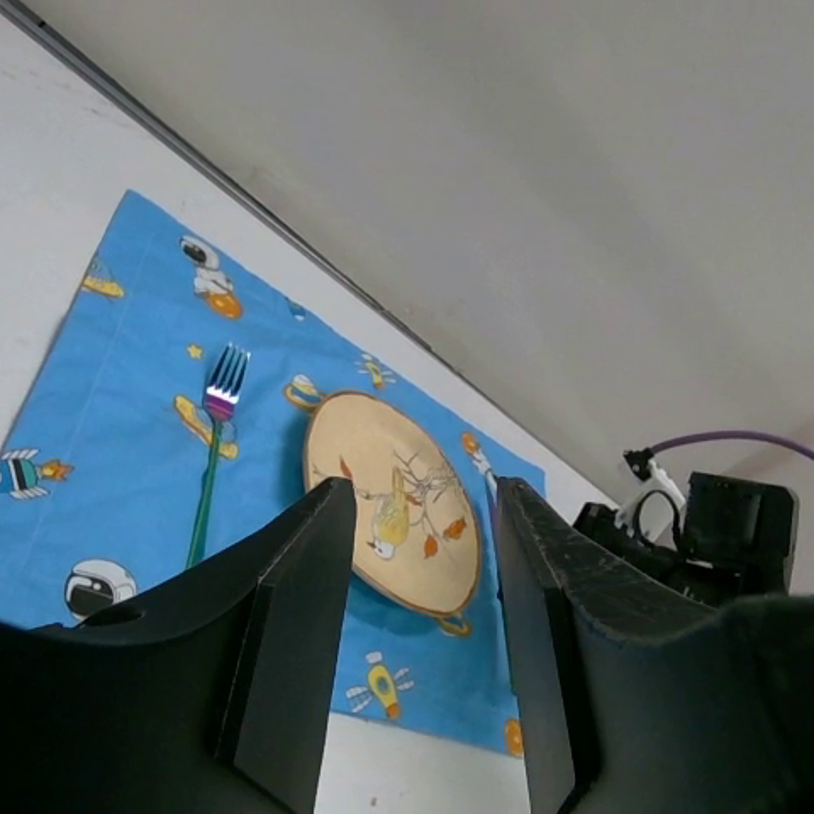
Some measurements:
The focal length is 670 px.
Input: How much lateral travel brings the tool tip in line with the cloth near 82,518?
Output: left: 18.5 centimeters
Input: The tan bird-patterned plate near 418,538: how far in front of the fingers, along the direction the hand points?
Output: 19.0 centimeters
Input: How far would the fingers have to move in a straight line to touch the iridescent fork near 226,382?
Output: 36.7 centimeters
